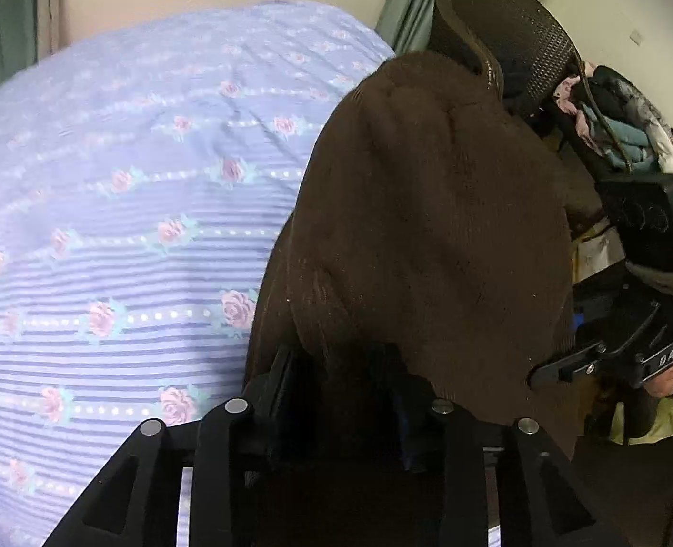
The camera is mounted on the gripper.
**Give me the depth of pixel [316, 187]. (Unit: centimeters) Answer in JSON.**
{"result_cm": 13.7}

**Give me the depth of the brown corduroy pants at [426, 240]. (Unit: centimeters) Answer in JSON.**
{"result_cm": 13.9}

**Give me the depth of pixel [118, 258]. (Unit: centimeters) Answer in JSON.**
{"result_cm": 12.7}

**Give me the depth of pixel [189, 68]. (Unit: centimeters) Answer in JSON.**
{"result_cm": 21.1}

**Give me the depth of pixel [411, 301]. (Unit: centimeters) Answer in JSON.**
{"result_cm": 13.2}

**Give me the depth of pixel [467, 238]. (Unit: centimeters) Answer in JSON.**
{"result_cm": 13.4}

